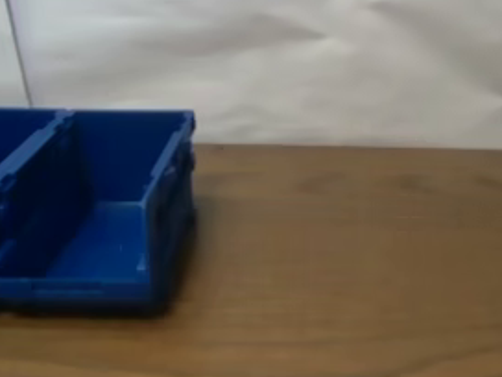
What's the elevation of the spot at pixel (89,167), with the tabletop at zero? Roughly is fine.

It's 4 cm up.

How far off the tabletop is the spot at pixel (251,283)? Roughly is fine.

It's 0 cm up.

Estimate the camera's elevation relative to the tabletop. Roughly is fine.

The camera is at 25 cm.

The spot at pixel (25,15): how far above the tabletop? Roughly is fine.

It's 13 cm up.

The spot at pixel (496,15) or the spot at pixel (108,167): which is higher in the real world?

It's the spot at pixel (496,15).

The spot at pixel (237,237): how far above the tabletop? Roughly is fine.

It's 0 cm up.

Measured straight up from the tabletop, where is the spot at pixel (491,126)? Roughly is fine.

Its height is 3 cm.

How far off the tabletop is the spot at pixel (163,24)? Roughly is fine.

Its height is 12 cm.

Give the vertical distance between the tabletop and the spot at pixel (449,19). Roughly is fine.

It's 13 cm up.

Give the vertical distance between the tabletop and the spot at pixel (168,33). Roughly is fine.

Its height is 12 cm.

